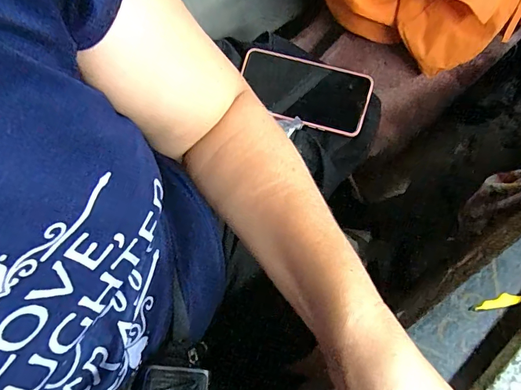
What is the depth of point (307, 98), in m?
0.478
